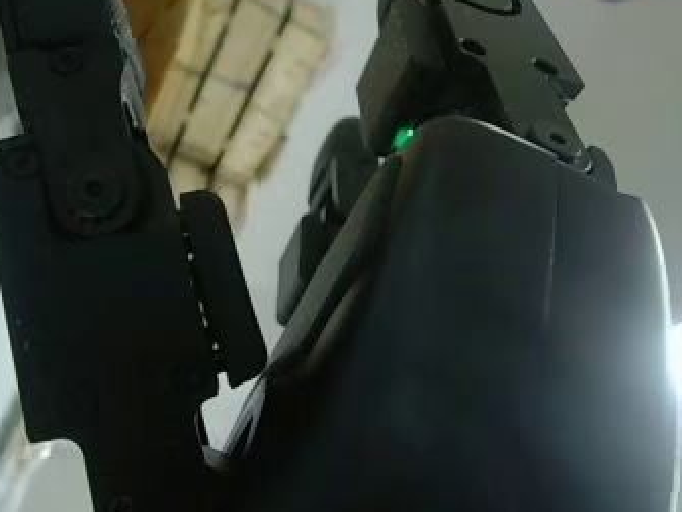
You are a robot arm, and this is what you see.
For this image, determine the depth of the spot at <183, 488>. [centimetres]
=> 6.9 centimetres
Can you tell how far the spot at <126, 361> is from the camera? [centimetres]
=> 7.1 centimetres
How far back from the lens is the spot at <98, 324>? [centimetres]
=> 7.2 centimetres
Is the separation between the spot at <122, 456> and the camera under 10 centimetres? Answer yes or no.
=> yes
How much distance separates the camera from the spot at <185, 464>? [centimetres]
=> 7.0 centimetres
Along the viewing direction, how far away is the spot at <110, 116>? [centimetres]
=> 7.8 centimetres
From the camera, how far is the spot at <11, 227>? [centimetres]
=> 7.2 centimetres
